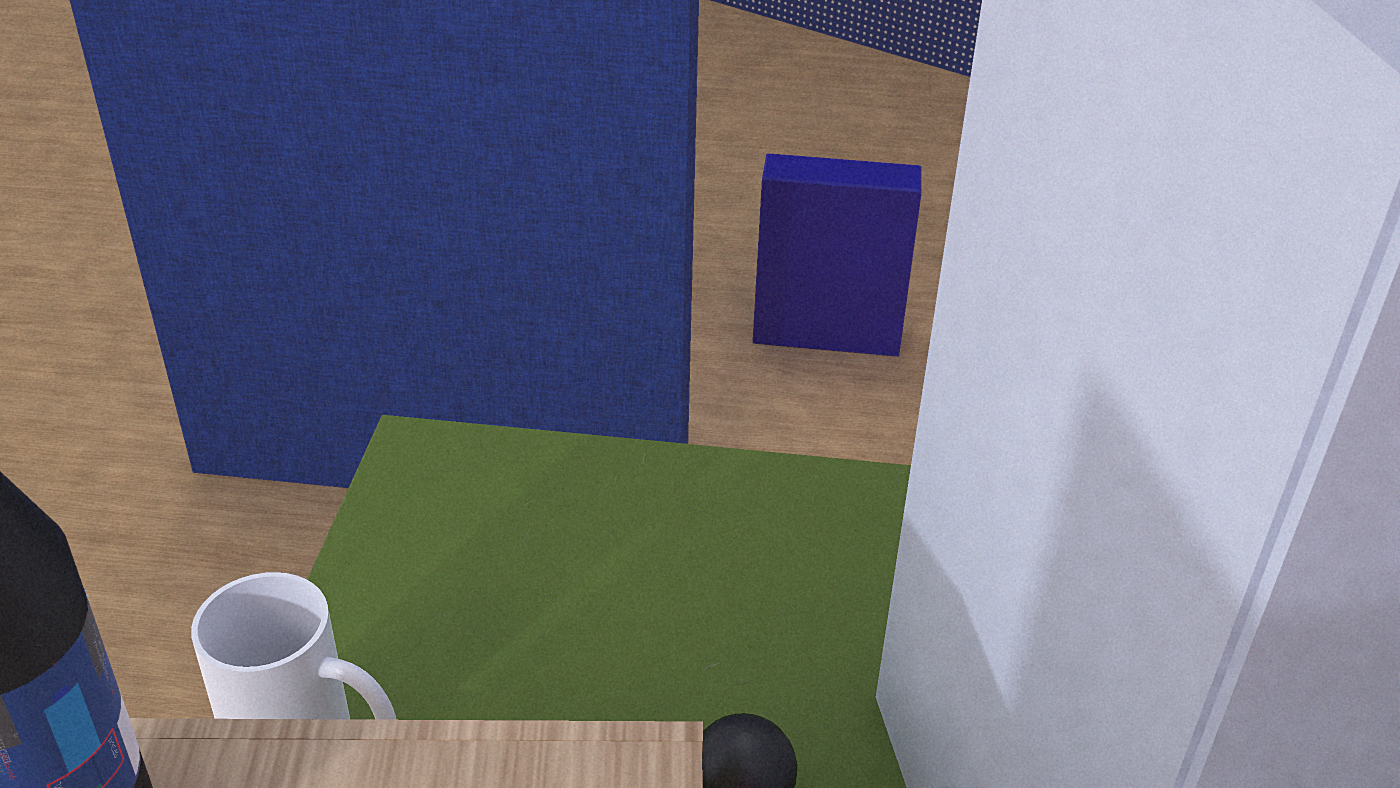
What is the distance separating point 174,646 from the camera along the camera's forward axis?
205.9cm

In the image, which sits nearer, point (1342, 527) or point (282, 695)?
point (1342, 527)

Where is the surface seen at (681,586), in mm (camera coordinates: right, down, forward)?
(-11, 119, 899)

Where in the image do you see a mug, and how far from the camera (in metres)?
(269,635), 0.771 metres

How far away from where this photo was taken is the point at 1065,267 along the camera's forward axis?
516 millimetres

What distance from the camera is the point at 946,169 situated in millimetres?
3160

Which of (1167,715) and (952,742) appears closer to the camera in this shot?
(1167,715)

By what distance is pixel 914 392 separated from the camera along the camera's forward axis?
254.9 cm

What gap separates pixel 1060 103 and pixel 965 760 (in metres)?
0.324

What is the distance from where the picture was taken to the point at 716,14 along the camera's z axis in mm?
3754

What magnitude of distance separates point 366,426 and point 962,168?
68.51 inches

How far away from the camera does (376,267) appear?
2040mm

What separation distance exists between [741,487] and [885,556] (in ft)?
0.360

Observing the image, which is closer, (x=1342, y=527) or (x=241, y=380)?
(x=1342, y=527)

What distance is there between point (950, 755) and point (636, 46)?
1.253 metres

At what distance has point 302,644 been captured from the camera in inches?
30.56

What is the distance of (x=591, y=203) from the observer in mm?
1932

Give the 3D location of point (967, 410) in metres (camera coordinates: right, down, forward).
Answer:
(0.116, 0.007, 0.633)
